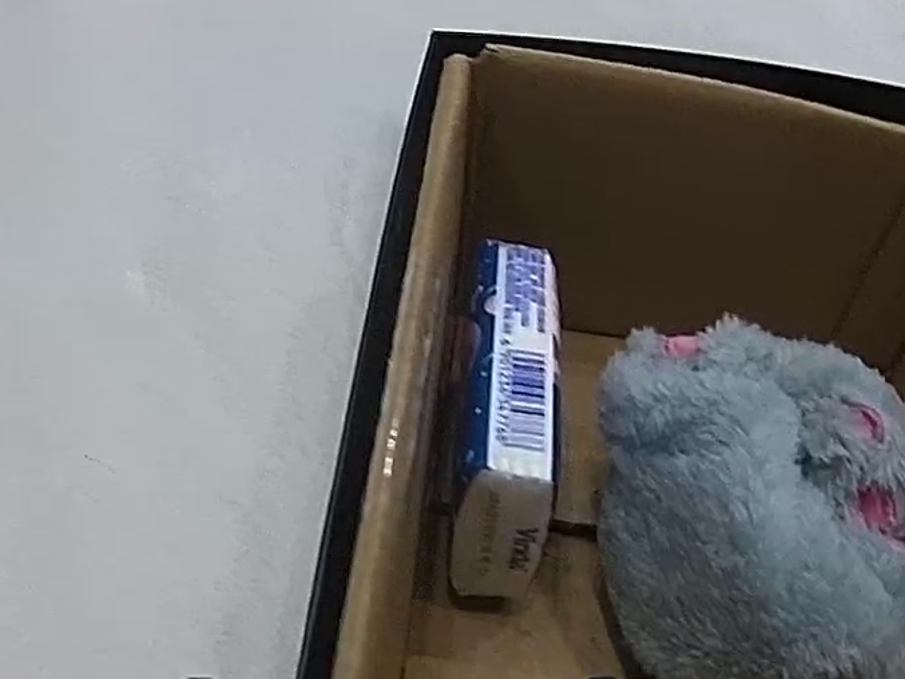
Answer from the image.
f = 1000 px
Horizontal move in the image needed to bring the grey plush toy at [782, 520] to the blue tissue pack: left.
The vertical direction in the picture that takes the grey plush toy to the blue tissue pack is up.
